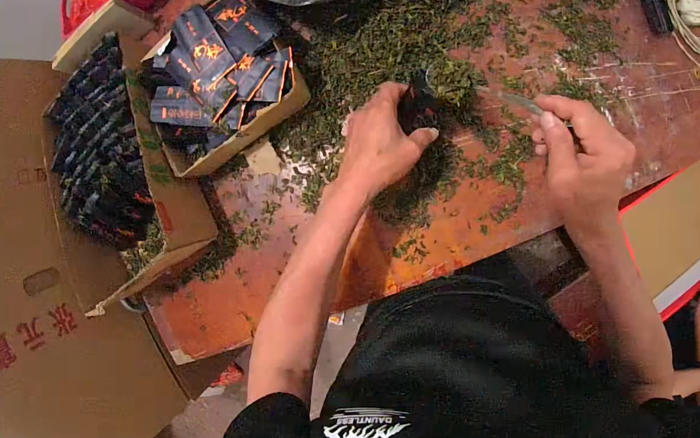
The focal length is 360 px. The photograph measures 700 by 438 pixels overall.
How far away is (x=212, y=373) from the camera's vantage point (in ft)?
1.995

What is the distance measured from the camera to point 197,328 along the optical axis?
581mm

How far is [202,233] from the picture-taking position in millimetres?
538

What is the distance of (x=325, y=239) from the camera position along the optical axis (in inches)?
13.91

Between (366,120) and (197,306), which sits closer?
(366,120)

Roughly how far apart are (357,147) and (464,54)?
230 millimetres

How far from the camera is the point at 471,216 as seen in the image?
1.558ft

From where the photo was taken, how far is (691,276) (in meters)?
0.569

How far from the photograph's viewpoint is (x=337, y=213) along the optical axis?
14.00 inches

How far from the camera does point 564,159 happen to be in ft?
0.774

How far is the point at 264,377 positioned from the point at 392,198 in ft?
0.935

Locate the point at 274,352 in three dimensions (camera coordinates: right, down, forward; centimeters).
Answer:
(-8.1, 13.5, 34.3)

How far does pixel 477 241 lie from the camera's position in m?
0.478

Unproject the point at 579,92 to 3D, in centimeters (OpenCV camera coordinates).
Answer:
(32.9, -19.1, 42.2)

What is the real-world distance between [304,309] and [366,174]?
149mm

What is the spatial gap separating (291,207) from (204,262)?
180mm

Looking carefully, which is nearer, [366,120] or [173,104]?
[366,120]

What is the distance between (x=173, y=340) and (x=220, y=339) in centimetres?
11.1

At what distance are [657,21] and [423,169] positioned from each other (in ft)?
1.647

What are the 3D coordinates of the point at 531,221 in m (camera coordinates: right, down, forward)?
(0.254, 0.002, 0.458)
